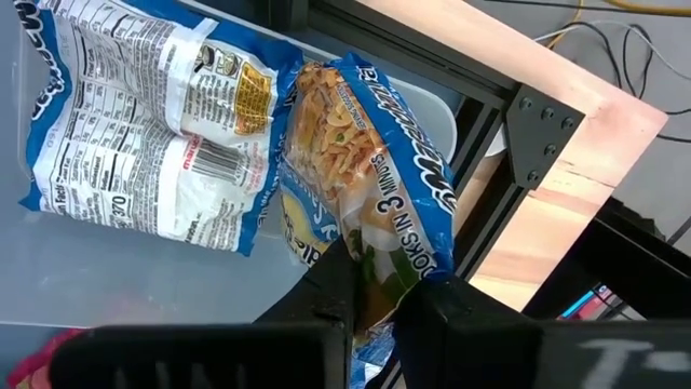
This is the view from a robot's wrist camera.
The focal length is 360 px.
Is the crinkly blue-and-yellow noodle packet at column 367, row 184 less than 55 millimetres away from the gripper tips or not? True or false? True
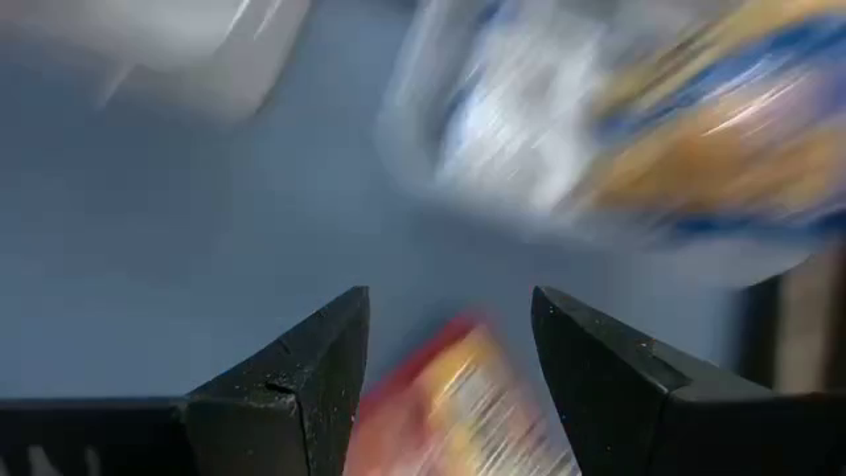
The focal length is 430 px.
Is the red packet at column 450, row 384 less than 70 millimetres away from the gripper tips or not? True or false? False
